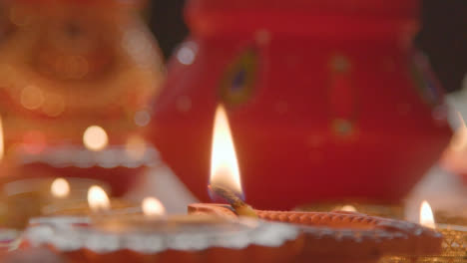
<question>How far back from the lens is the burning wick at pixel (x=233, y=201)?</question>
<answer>Maybe 30 cm.</answer>
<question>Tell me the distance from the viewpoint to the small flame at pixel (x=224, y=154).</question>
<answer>34 cm, roughly.</answer>
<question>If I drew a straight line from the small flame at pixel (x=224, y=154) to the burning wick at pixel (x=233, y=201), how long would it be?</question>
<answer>Somewhere around 5 cm.</answer>
